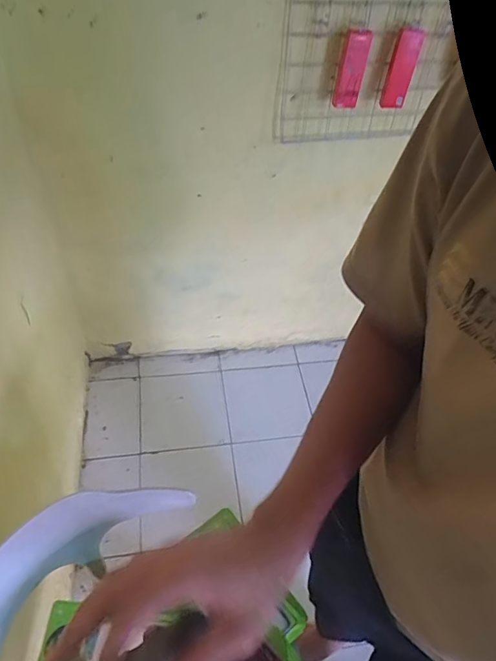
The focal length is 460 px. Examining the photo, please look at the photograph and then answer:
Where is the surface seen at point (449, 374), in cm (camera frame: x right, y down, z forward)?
(13.7, 3.0, 31.2)

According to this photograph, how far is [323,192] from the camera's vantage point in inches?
48.99

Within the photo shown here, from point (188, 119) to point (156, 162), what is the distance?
0.16m

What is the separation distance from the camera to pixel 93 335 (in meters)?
1.56

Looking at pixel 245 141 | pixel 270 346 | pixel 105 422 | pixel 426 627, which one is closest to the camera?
pixel 426 627

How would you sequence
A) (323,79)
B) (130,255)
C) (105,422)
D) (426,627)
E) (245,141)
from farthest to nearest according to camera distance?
(105,422), (130,255), (245,141), (323,79), (426,627)

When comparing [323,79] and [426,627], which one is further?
[323,79]

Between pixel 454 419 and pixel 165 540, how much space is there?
119.0 centimetres

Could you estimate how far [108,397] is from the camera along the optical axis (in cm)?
157.1

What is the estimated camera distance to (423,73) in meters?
1.05

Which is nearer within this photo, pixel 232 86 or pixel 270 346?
pixel 232 86

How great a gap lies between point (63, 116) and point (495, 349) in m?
1.09

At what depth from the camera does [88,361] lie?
5.337 feet

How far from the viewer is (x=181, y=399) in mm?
1596

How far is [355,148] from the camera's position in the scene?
118.1cm

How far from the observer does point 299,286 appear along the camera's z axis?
1.58 metres

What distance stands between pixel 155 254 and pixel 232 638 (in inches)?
45.70

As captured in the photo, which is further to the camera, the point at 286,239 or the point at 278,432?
the point at 278,432

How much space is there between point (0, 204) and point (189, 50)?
1.843ft

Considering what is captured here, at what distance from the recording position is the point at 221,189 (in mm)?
1266

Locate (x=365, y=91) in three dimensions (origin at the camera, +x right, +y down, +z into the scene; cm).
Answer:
(27.8, -56.5, 108.5)

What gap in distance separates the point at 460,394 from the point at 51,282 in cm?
128.0

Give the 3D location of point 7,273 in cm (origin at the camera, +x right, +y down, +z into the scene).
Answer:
(-65.4, -15.5, 125.0)
